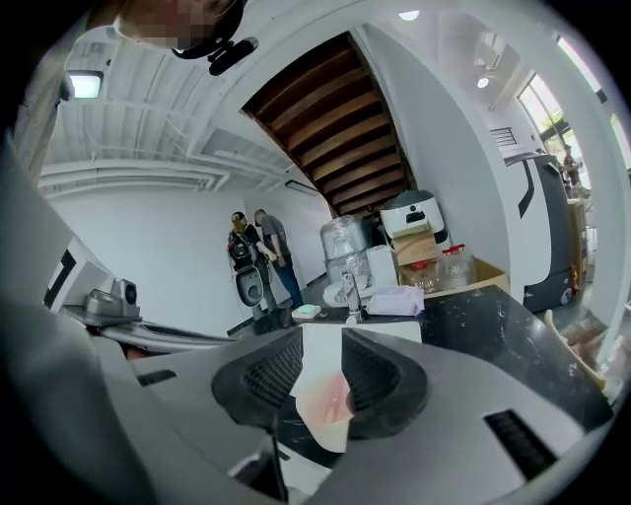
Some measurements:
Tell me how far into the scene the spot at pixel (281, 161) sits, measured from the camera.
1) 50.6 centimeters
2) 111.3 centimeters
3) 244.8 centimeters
3)
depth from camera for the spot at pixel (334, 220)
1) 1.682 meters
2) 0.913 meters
1)
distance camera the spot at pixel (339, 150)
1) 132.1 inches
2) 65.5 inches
2)
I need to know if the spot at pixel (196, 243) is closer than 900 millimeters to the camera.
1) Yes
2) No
2)
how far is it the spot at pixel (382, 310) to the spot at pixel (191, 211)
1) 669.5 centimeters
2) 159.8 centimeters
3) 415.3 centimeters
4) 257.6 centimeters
4)
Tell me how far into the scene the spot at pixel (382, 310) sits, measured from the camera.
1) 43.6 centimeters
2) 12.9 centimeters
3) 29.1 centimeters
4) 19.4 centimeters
1)
